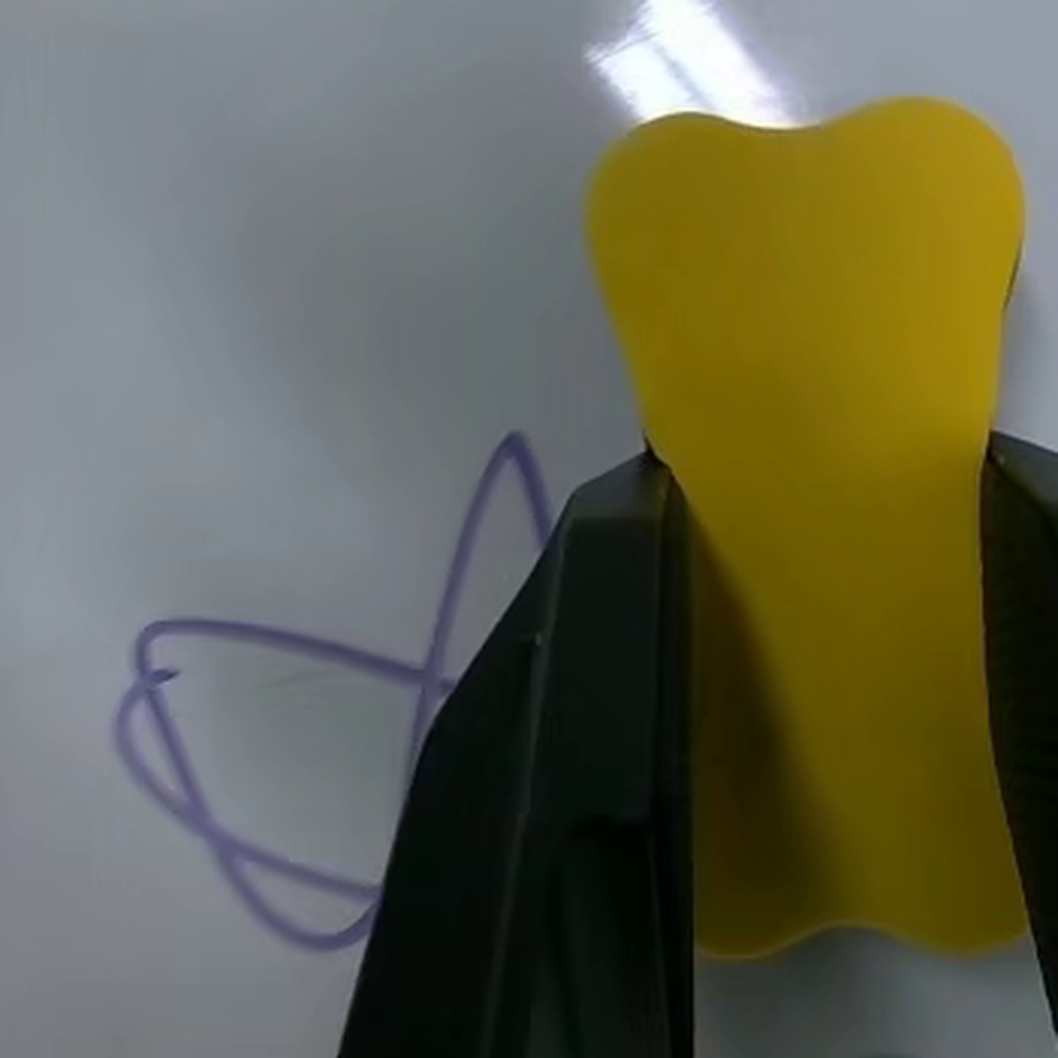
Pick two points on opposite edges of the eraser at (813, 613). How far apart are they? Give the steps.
Physical size: about 6.3 cm
Edge pixels: (801, 127), (822, 929)
Size in the image = sqrt((822 - 801)^2 + (929 - 127)^2) = 802 px
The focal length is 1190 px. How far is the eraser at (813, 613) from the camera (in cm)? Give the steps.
Depth = focal length * physical size / size in the image = 1190 * 6.3 / 802 = 9.3 cm
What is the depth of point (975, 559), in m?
0.09
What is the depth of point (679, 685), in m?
0.07
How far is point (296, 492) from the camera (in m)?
0.12
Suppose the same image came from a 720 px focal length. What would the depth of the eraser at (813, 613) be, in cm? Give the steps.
Depth = focal length * physical size / size in the image = 720 * 6.3 / 802 = 5.7 cm
